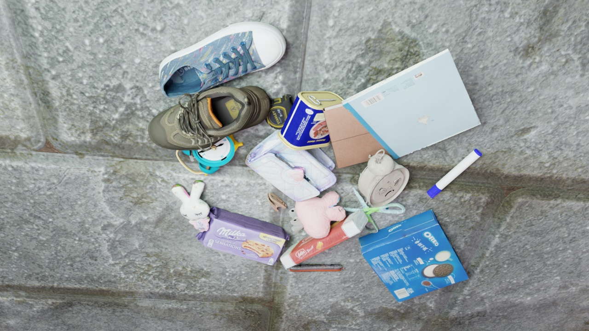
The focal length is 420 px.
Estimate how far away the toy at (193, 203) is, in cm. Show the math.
Opposite edges: (195, 180), (206, 231)
True size ≈ 11.5 cm
Apparent size = √((206 - 195)² + (231 - 180)²) = 52 px
Depth = focal length · true size / apparent size = 420 · 11.5 / 52 = 92.9 cm
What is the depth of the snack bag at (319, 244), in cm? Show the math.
Opposite edges: (280, 261), (367, 217)
True size ≈ 22.7 cm
Apparent size = √((367 - 280)² + (261 - 217)²) = 97 px
Depth = focal length · true size / apparent size = 420 · 22.7 / 97 = 98.3 cm
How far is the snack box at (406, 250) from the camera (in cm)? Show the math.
Opposite edges: (374, 271), (449, 241)
True size ≈ 20.3 cm
Apparent size = √((449 - 374)² + (271 - 241)²) = 81 px
Depth = focal length · true size / apparent size = 420 · 20.3 / 81 = 105.3 cm
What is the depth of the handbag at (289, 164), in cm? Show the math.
Opposite edges: (262, 141), (325, 189)
True size ≈ 16.5 cm
Apparent size = √((325 - 262)² + (189 - 141)²) = 79 px
Depth = focal length · true size / apparent size = 420 · 16.5 / 79 = 87.7 cm
